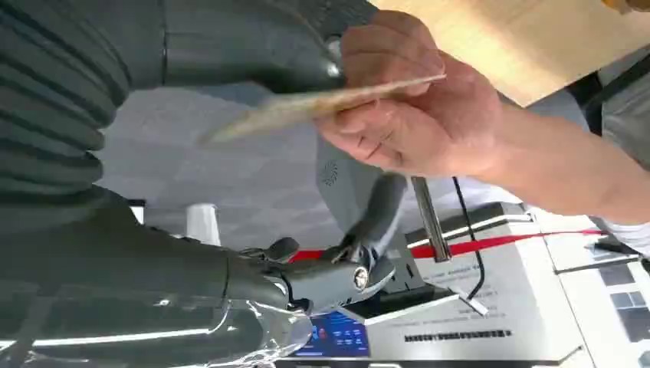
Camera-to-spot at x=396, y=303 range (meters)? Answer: 1.02
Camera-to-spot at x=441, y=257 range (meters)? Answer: 1.40
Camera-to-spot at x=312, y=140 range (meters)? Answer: 2.14
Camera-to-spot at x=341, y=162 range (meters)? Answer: 1.25
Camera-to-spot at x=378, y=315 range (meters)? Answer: 0.95
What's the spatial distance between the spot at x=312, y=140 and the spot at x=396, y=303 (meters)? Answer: 1.33
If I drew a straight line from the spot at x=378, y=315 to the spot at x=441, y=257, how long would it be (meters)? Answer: 0.56
